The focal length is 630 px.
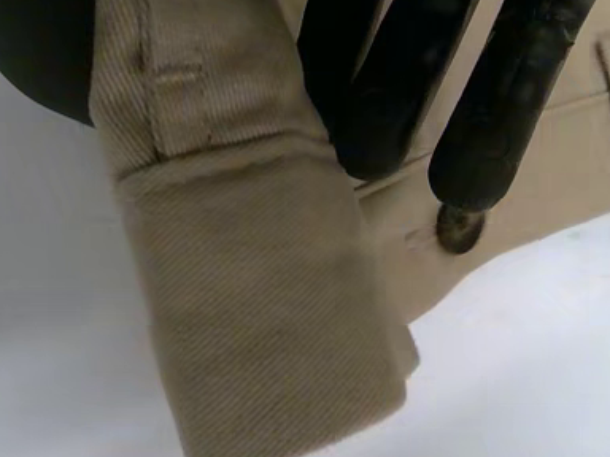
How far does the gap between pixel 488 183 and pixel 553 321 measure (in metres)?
0.111

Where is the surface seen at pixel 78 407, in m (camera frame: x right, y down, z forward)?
(-0.052, 0.041, 0.143)

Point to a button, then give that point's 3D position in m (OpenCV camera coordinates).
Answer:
(459,230), at (0.048, 0.001, 0.197)

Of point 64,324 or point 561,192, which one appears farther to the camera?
point 561,192

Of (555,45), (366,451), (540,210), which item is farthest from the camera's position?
(540,210)

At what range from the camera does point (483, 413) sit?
19.4cm

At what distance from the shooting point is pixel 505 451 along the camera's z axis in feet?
0.644

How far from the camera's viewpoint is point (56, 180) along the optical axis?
0.146 m

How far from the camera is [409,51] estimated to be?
0.117 m

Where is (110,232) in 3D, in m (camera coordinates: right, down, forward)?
(-0.047, 0.001, 0.150)

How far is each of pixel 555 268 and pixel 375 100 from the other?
0.124 meters

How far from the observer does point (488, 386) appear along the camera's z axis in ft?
0.644

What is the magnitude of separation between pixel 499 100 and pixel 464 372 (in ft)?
0.340

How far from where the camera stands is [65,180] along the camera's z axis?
14.7cm

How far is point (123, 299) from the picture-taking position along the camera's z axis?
0.150 m

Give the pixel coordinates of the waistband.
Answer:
[254, 295]

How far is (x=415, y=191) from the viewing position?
0.604 ft

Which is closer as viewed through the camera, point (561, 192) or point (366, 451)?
point (366, 451)

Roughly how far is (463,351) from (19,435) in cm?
12.4
